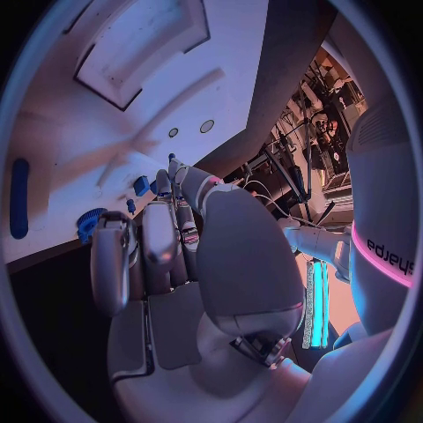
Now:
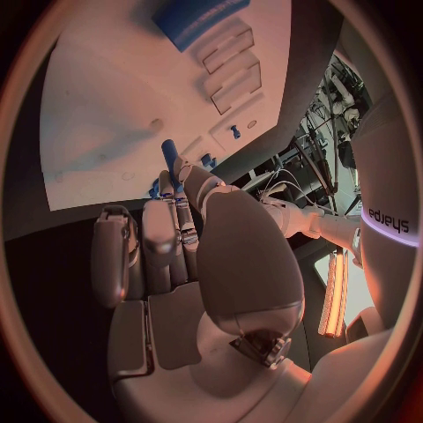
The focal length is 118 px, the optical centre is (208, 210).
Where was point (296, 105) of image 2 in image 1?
[272, 103]
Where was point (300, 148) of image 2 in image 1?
[270, 154]
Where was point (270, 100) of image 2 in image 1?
[235, 88]
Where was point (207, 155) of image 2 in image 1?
[142, 179]
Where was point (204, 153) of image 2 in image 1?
[137, 177]
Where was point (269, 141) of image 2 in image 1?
[236, 150]
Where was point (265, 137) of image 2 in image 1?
[231, 145]
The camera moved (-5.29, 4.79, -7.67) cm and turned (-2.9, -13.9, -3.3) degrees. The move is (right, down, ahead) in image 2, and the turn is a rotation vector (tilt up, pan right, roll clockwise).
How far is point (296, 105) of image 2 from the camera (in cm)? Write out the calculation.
Match in image 1: (272, 103)
Lens distortion: too large to triangulate
Depth by eye ≈ 21.6 cm
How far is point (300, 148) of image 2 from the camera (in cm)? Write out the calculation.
Match in image 1: (270, 154)
Lens distortion: too large to triangulate
Depth by eye ≈ 52.0 cm
